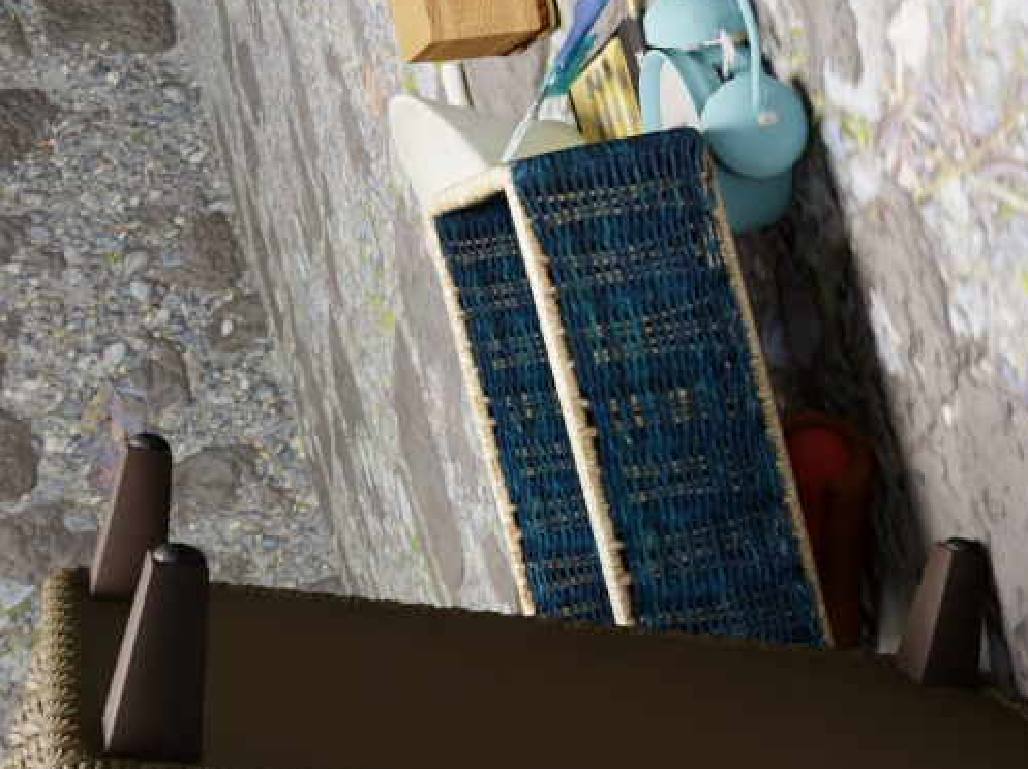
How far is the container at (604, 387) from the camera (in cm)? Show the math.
Opposite edges: (561, 148), (679, 633)
Actual span: about 17.5 cm
Span in pixels = sqrt((679 - 561)^2 + (633 - 148)^2) = 499 px
Focal length: about 1900 px
Depth = focal length * actual span / span in pixels = 1900 * 17.5 / 499 = 66.6 cm
